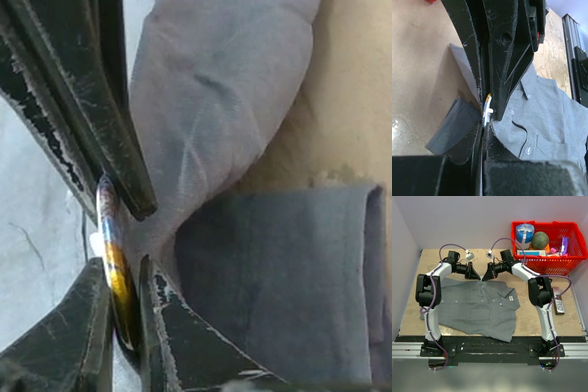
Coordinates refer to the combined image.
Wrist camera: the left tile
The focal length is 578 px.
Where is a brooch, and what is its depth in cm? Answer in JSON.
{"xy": [119, 248], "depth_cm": 12.6}
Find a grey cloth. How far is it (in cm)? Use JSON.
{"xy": [240, 34], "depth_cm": 22.2}
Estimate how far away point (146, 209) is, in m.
0.144
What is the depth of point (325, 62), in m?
0.230
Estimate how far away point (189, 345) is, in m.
0.088
